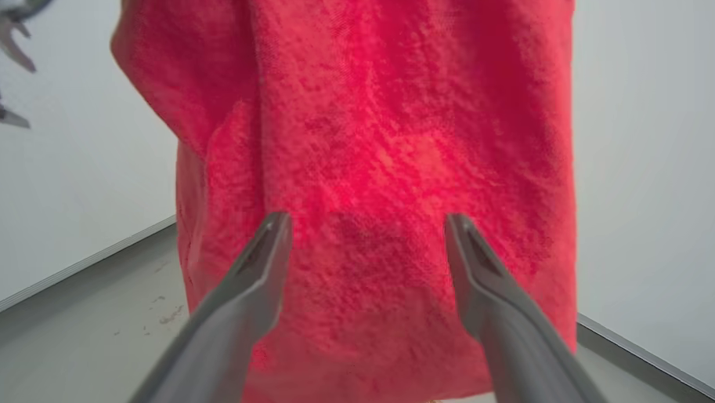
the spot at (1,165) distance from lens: 43 cm.
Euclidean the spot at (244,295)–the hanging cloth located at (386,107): 7 cm.
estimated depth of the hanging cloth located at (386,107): 12 cm.
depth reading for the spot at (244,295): 8 cm.
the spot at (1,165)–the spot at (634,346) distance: 91 cm.
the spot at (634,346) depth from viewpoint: 60 cm.
